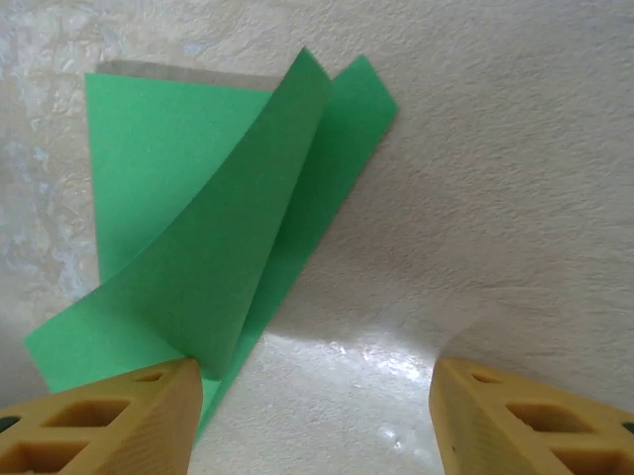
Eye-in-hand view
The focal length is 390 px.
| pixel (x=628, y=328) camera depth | 7 centimeters. |
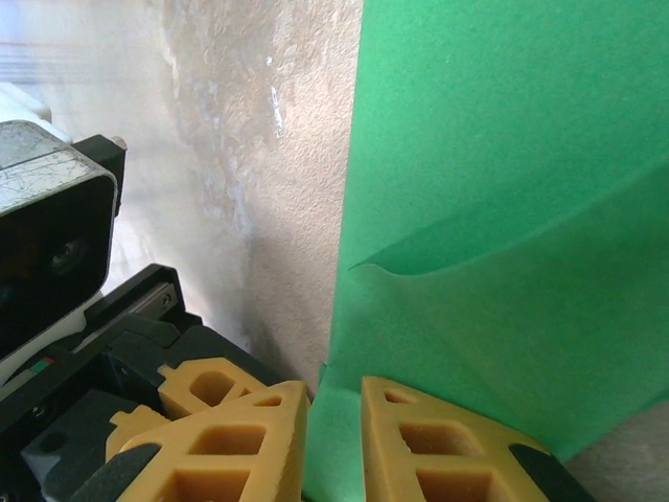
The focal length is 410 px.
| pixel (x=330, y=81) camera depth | 9 centimeters. |
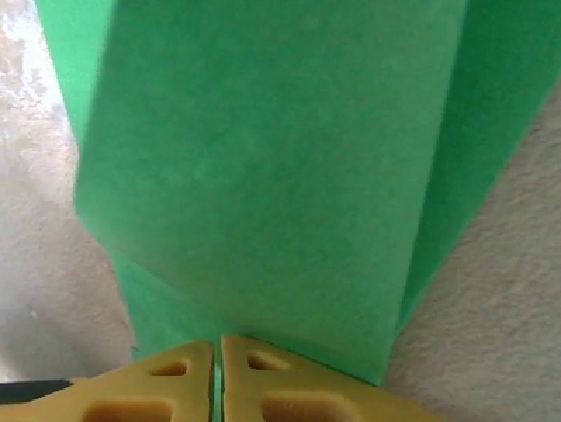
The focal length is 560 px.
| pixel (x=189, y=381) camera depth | 8 centimeters. |
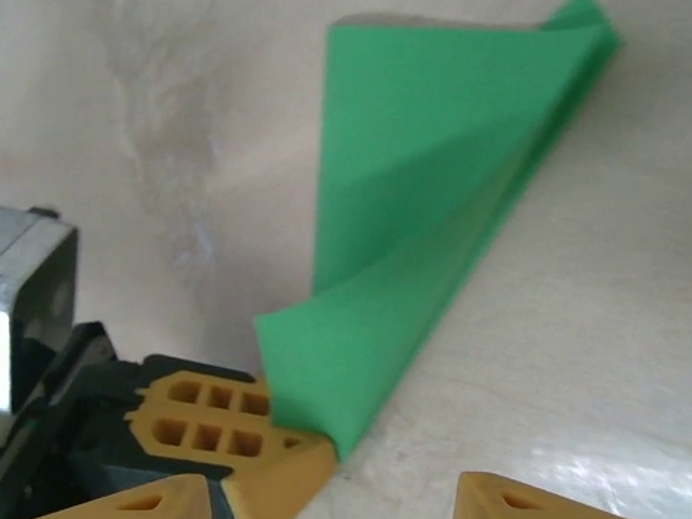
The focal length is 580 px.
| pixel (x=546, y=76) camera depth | 13 centimeters. |
